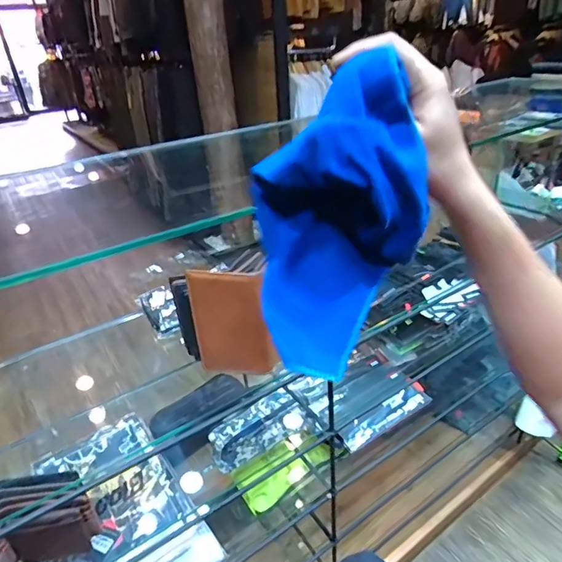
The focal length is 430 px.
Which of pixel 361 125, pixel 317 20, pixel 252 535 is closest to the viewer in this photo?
pixel 361 125

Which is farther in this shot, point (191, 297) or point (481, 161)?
point (481, 161)

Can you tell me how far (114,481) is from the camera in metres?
0.788

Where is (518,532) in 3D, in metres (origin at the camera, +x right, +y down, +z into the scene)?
(0.695, 0.737, 1.270)

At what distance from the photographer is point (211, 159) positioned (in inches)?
103.90

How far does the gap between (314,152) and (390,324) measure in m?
0.558

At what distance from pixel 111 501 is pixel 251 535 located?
0.627 metres

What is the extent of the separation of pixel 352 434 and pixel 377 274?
0.690m

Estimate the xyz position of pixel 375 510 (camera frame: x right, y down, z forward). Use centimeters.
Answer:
(28.4, 68.6, 129.3)

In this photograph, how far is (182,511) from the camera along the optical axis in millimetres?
731

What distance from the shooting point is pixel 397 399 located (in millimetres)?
1024

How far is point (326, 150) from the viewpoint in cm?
31.2

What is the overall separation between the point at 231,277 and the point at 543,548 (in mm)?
1288

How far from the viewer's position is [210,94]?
244.5 centimetres

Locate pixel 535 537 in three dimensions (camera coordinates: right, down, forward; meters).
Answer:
(0.739, 0.742, 1.255)

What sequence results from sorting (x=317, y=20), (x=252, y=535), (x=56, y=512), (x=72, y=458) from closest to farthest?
(x=56, y=512) < (x=72, y=458) < (x=252, y=535) < (x=317, y=20)

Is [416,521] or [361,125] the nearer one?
[361,125]

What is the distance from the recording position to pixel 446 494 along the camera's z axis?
4.400 feet

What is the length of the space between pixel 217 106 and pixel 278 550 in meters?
2.190

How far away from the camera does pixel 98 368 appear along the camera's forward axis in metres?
2.052

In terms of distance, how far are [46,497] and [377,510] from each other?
99.2 centimetres

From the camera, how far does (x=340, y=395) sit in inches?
41.83

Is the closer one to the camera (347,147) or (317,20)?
(347,147)
